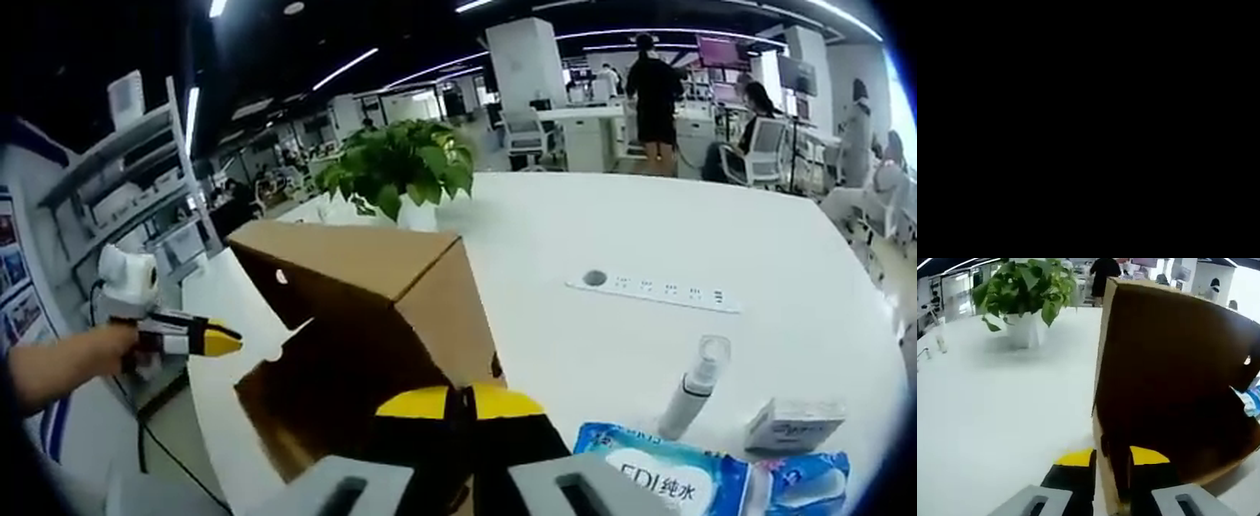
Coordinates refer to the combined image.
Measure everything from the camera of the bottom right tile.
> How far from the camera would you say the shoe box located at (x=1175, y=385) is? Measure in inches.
8.5
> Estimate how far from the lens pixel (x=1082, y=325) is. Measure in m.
0.692
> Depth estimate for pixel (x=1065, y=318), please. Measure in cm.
76.4
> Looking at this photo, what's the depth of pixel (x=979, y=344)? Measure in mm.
552
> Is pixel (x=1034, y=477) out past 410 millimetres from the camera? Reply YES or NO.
NO
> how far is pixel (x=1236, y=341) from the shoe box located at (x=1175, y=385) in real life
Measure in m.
0.132
